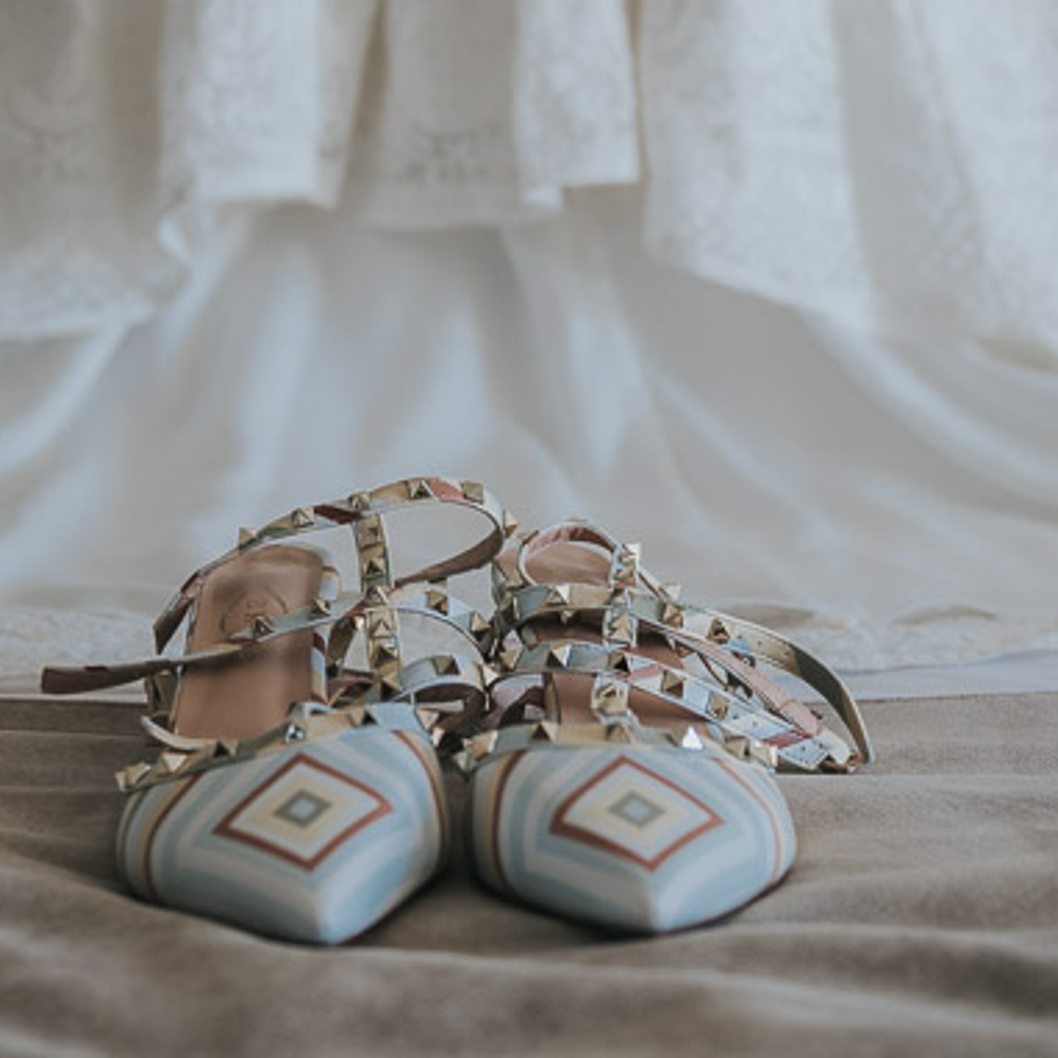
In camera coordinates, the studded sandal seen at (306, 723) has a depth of 65.2 cm.
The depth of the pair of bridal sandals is 71.8 cm.
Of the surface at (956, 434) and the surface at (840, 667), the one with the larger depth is the surface at (956, 434).
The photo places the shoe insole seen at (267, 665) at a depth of 73.4 cm.
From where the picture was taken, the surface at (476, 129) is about 108.0 cm away.
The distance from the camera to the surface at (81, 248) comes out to 105.9 cm.
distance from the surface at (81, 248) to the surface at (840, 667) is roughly 39.2 cm
